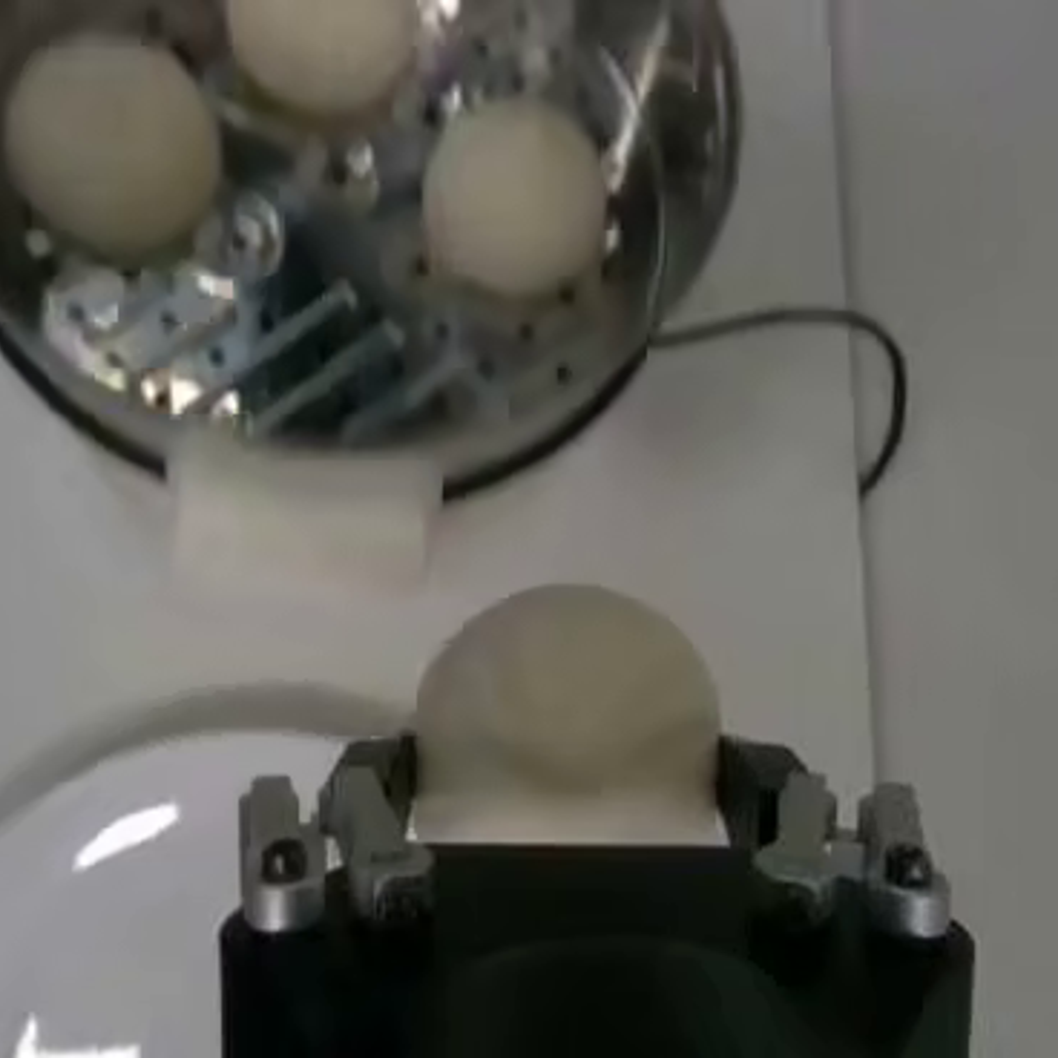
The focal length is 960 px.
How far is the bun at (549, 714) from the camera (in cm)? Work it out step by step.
Actual span ≈ 7.4 cm
Edge pixels: (415, 714), (720, 714)
Apparent span = 720 - 415 = 305 px
Distance = focal length * actual span / apparent span = 960 * 7.4 / 305 = 23.3 cm
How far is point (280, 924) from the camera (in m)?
0.140
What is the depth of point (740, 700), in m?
0.517
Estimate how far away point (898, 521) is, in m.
0.555
